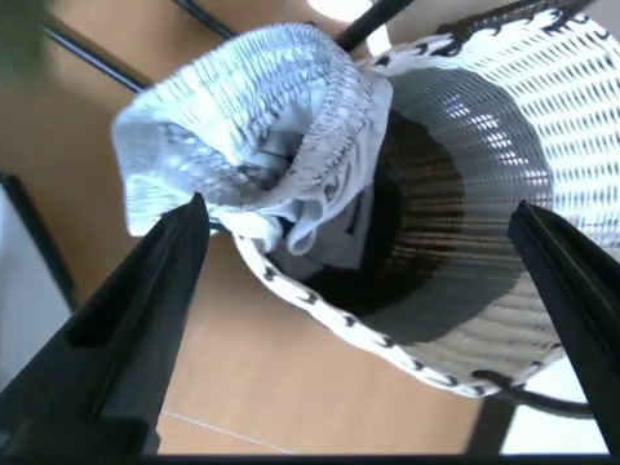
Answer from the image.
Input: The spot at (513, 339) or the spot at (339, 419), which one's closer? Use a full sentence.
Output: Between the spot at (513, 339) and the spot at (339, 419), the nearer to the camera turns out to be the spot at (513, 339).
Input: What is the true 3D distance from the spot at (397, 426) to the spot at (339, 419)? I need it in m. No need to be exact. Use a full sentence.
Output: A straight line from the spot at (397, 426) to the spot at (339, 419) would be 0.14 m long.
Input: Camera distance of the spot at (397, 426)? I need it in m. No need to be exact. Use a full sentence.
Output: From the viewpoint of this photo, the spot at (397, 426) is 0.86 m away.
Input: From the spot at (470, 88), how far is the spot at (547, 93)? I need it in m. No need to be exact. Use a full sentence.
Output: The 3D distance between the spot at (470, 88) and the spot at (547, 93) comes to 0.09 m.
